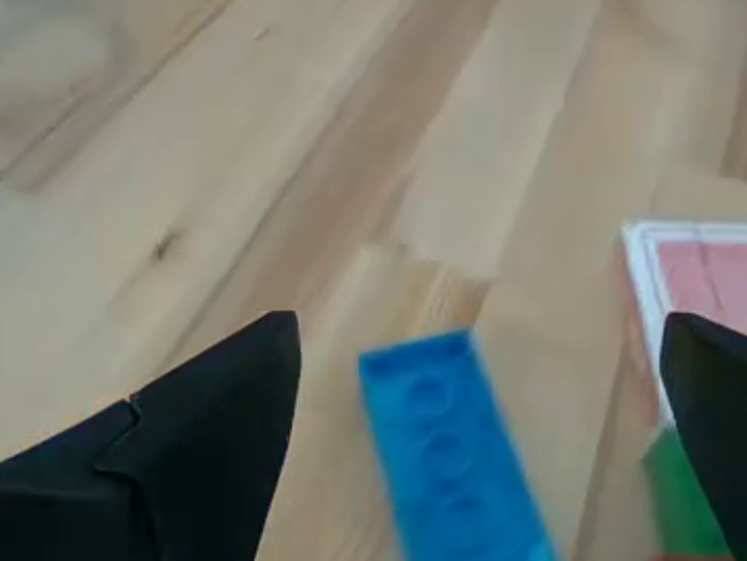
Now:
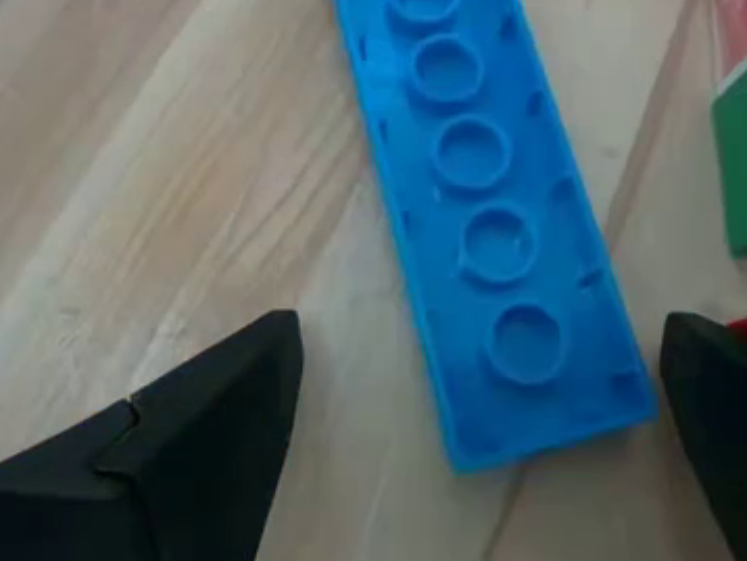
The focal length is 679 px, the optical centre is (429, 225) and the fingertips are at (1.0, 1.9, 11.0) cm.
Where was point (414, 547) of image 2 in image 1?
out of view
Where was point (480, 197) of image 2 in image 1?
[475, 557]
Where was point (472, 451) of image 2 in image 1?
out of view
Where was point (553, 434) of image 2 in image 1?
out of view
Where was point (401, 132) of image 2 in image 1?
[416, 505]
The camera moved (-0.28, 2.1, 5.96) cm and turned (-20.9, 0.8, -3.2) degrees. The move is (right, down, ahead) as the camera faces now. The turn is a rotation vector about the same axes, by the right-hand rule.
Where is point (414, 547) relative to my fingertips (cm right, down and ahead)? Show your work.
Same point in image 1: out of view, so can't triangulate
Depth ≈ 10.3 cm
Right of the camera = (x - centre x) × depth / focal length = (414 - 429) × 10.3 / 679 = -0.2 cm
Down from the camera = (y - centre y) × depth / focal length = (547 - 225) × 10.3 / 679 = 4.9 cm
From the fingertips = (right, down, depth) - fingertips = (-0.2, 4.9, 10.3) - (1.0, 1.9, 11.0) = (-1.2, 3.0, -0.7) cm
Between the fingers? no
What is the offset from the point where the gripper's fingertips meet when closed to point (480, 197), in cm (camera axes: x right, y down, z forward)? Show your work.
Same point in image 1: (475, 557)
Lens distortion: small
With the camera's turn undone = (475, 557) rotated by (20.9, -0.8, 3.2) degrees = (451, 288)
Parallax in y = 288 - 197 = 91 px
Pixels from centre = 288 - 225 = 63 px
Depth = (focal length × move down - pixels from centre × move ahead) / parallax = (679 × 2.1 - 63 × 5.96) / 91 = (1425.9 - 375.48) / 91 = 1050.42 / 91 = 11.5 cm
Right of the camera = (x - centre x) × depth / focal length = (480 - 429) × 11.5 / 679 = 0.9 cm
Down from the camera = (y - centre y) × depth / focal length = (197 - 225) × 11.5 / 679 = -0.5 cm
From the fingertips = (right, down, depth) - fingertips = (0.9, -0.5, 11.5) - (1.0, 1.9, 11.0) = (-0.1, -2.4, 0.5) cm
Between the fingers? no
